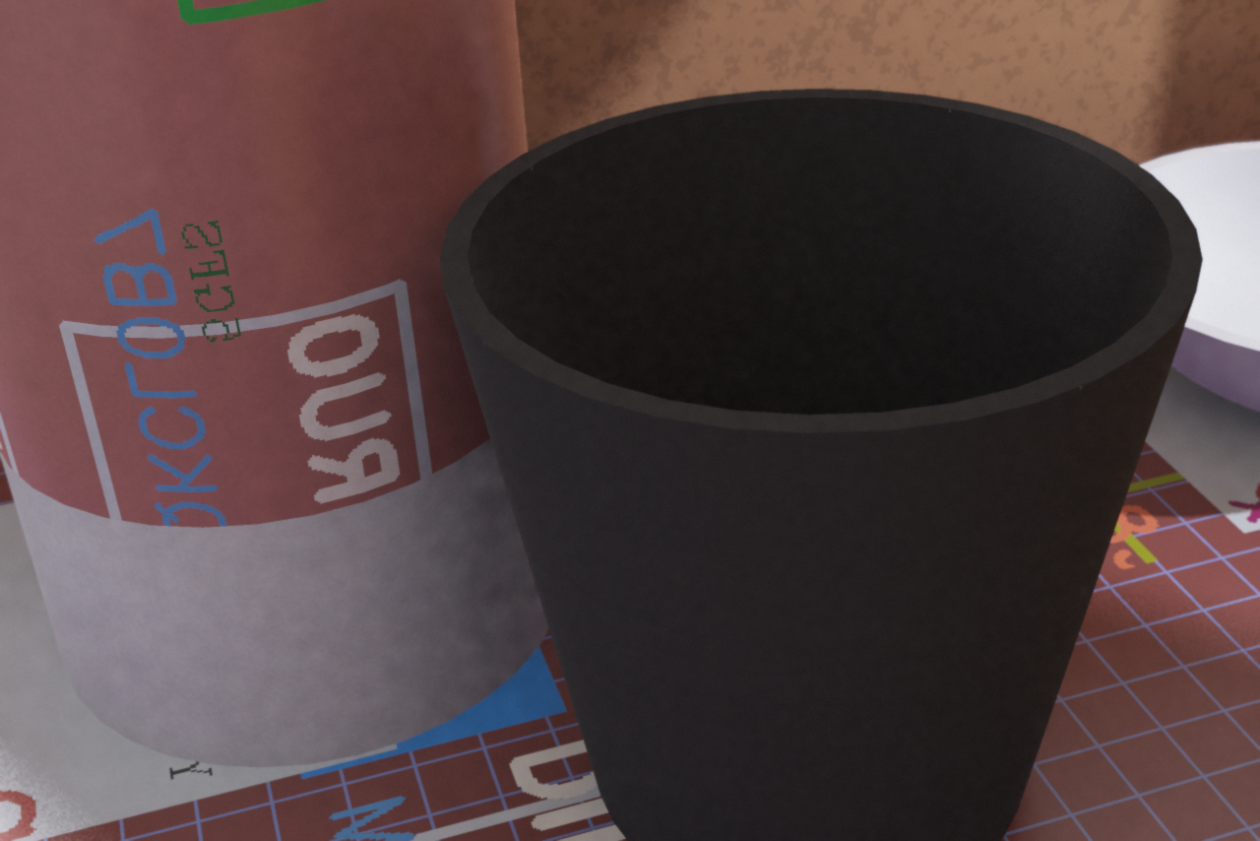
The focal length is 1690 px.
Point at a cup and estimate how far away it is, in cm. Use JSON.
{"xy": [818, 544], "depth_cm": 15.8}
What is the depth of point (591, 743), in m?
0.21
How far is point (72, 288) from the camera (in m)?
0.19
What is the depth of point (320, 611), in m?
0.21
